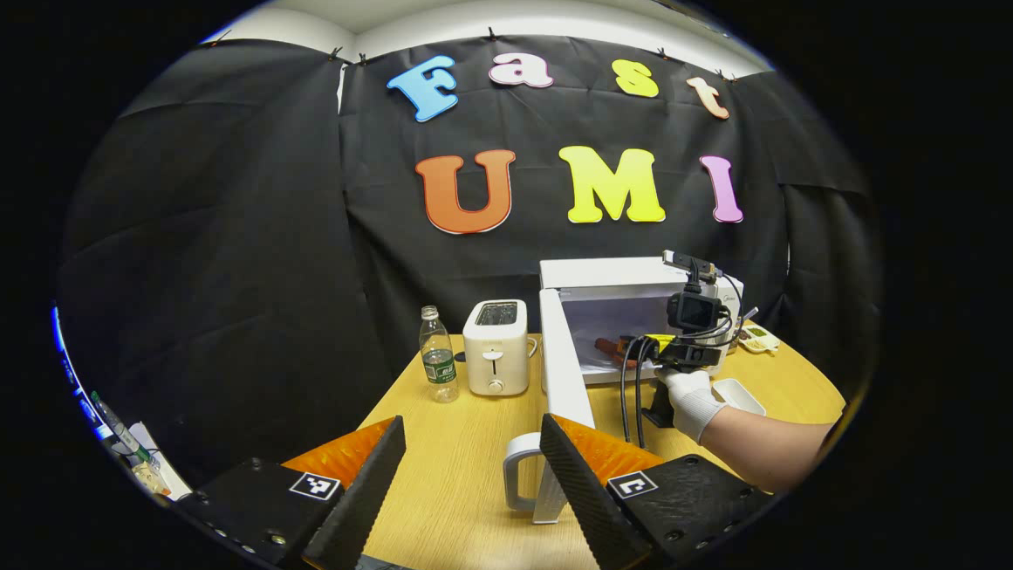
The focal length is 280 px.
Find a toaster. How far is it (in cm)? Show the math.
Position in the image: (496, 346)
Edge pixels: (465, 350), (528, 346)
Size in the image = √((528 − 465)² + (350 − 346)²) = 63 px
True size ≈ 11.7 cm
Distance = focal length × true size ÷ size in the image = 280 × 11.7 ÷ 63 = 52.0 cm
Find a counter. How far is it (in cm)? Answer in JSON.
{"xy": [447, 487], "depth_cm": 31.3}
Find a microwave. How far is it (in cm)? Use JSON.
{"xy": [612, 282], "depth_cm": 43.6}
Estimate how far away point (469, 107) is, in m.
0.705
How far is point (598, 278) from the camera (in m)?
0.464
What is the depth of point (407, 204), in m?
0.791
